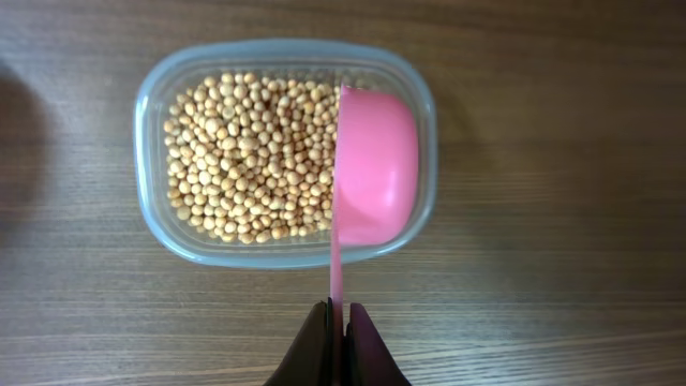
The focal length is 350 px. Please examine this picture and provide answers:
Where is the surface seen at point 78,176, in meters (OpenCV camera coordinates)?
(-0.181, -0.011, 0.239)

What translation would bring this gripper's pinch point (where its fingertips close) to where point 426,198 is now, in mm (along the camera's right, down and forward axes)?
(50, -31, 104)

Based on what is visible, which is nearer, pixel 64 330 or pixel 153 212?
pixel 153 212

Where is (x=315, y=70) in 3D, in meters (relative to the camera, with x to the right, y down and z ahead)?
(-0.013, -0.069, 0.196)

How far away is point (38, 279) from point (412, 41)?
12.56 inches

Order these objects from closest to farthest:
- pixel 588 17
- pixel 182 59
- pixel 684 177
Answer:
pixel 182 59 < pixel 588 17 < pixel 684 177

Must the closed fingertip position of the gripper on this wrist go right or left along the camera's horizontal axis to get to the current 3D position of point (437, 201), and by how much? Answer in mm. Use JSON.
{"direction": "right", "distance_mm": 78}

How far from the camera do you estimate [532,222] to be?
0.286m

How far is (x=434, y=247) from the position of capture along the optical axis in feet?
0.908

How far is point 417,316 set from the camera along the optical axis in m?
0.280

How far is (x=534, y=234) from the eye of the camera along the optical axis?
0.942 ft

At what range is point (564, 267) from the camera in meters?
0.293

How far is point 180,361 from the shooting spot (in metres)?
0.258

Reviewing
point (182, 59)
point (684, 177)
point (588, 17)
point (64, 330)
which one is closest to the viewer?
point (182, 59)

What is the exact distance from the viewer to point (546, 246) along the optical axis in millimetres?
290

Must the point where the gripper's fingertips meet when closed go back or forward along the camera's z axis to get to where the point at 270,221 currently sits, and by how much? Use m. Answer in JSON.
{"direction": "forward", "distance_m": 0.108}

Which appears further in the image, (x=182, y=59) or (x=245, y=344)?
(x=245, y=344)

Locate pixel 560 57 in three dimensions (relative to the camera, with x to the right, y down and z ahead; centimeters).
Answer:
(17.8, -10.9, 27.8)

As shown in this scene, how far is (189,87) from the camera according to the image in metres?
0.185

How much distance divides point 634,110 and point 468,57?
0.505 ft

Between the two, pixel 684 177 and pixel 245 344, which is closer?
pixel 245 344

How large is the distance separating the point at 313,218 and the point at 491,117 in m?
0.166

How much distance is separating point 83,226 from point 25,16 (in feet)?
0.470

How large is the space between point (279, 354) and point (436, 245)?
0.150 meters

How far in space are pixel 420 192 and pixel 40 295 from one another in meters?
0.270

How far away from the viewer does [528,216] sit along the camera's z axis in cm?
28.5

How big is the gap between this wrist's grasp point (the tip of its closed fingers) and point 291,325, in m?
0.188
